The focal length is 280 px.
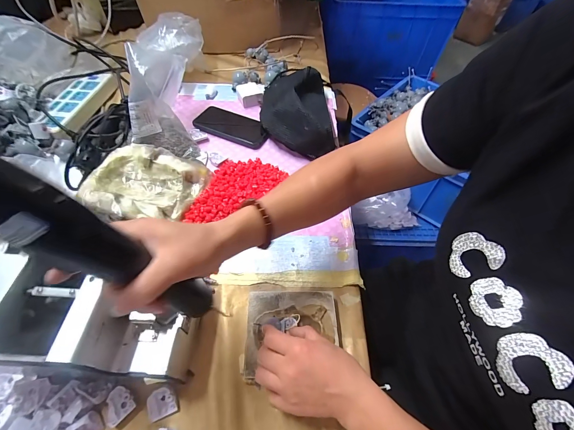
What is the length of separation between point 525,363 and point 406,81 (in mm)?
1166

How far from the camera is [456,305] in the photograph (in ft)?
0.727

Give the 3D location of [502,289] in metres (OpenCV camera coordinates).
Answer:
(0.151, 0.052, 0.194)

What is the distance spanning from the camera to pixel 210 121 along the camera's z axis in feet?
2.087

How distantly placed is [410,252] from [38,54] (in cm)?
123.4

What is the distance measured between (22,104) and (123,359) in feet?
2.071

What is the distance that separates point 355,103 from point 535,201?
1290mm

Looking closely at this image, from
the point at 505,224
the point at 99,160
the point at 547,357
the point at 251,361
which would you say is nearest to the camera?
the point at 547,357

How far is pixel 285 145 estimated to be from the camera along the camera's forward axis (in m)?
0.572

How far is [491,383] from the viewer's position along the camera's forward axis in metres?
0.196

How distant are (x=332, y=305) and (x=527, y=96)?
0.293 meters

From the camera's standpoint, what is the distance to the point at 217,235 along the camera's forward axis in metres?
0.244

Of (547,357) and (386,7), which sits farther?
(386,7)

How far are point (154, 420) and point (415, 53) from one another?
1798 mm

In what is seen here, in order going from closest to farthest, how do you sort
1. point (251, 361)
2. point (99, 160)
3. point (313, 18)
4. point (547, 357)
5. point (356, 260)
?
point (547, 357)
point (251, 361)
point (356, 260)
point (99, 160)
point (313, 18)

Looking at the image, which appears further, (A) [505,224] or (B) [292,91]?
(B) [292,91]

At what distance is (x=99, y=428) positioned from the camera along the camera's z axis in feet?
1.020

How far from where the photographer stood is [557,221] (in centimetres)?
17.0

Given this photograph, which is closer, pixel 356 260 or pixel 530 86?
pixel 530 86

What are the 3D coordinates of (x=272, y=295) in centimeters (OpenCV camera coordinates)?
(-2.0, 11.0, 37.7)

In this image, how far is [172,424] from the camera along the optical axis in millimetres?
315

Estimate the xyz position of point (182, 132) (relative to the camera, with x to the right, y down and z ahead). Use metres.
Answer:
(-0.223, -0.176, 0.589)

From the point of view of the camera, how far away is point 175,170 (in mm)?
487
